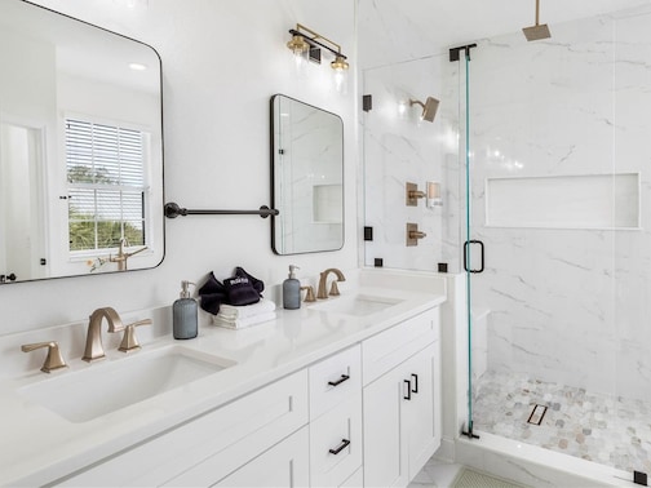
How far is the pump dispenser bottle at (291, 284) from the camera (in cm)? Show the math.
Edge pixels: (291, 264), (291, 310)
Physical size ≈ 19.4 cm
Size in the image = 310 - 264 = 46 px
Focal length ≈ 440 px
Distance = focal length * physical size / size in the image = 440 * 19.4 / 46 = 185.6 cm
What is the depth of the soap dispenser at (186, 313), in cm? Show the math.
Edge pixels: (185, 280), (185, 340)
Physical size ≈ 19.4 cm
Size in the image = 340 - 280 = 60 px
Distance = focal length * physical size / size in the image = 440 * 19.4 / 60 = 142.3 cm
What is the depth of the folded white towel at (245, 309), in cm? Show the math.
Edge pixels: (216, 314), (275, 306)
Physical size ≈ 21.5 cm
Size in the image = sqrt((275 - 216)^2 + (314 - 306)^2) = 60 px
Distance = focal length * physical size / size in the image = 440 * 21.5 / 60 = 157.7 cm
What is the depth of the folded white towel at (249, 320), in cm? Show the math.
Edge pixels: (213, 323), (274, 319)
Physical size ≈ 22.3 cm
Size in the image = sqrt((274 - 213)^2 + (323 - 319)^2) = 61 px
Distance = focal length * physical size / size in the image = 440 * 22.3 / 61 = 160.9 cm
